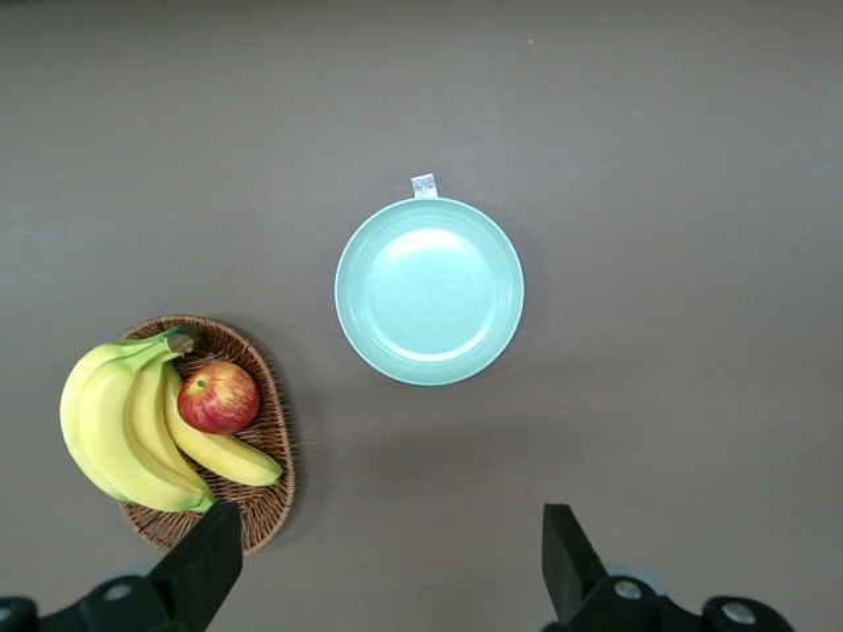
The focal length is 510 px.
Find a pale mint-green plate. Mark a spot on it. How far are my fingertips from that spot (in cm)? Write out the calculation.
Where the fingertips would meet: at (393, 514), depth ≈ 16.4 cm
Pale mint-green plate: at (428, 289), depth ≈ 55.1 cm
Forward = object depth − fingertip depth = 55.1 − 16.4 = 38.7 cm
Right of the fingertips ≈ 1.4 cm
Down from the fingertips ≈ -9.8 cm
Distance = √(forward² + right² + down²) = √(38.7² + 1.4² + (-9.8)²) = 39.9 cm
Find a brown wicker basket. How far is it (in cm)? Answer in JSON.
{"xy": [265, 506], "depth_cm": 57.0}
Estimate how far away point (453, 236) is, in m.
0.543
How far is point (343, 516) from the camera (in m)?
0.587
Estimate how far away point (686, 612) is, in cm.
10.5
